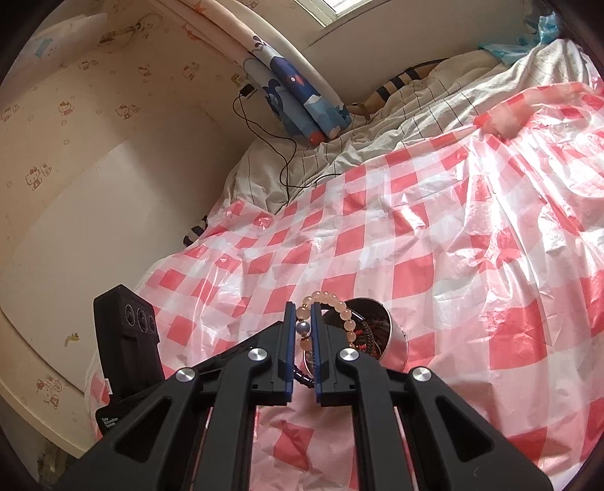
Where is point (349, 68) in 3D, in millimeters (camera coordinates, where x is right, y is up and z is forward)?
(179, 723, 679)

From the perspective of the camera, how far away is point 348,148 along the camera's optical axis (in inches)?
25.23

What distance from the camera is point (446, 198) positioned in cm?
28.7

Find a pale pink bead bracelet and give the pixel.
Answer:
(332, 302)

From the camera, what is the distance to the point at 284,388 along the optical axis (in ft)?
0.215

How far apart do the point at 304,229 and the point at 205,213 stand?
57.9cm

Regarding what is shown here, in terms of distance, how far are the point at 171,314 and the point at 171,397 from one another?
449 mm

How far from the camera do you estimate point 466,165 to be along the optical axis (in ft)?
0.944

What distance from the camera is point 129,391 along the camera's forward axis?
0.321ft

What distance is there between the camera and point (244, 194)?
72.5 centimetres

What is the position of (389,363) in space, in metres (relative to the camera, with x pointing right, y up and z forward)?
(0.073, -0.095, 0.174)

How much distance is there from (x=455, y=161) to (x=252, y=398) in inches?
17.05

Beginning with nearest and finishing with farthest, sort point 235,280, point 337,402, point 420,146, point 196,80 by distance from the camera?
point 337,402 < point 420,146 < point 235,280 < point 196,80

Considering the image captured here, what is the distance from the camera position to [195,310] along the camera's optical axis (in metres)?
0.431

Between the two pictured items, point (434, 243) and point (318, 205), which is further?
point (318, 205)

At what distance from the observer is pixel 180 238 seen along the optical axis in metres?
0.804

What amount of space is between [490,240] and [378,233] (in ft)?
0.591

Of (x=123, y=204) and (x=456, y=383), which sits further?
(x=123, y=204)
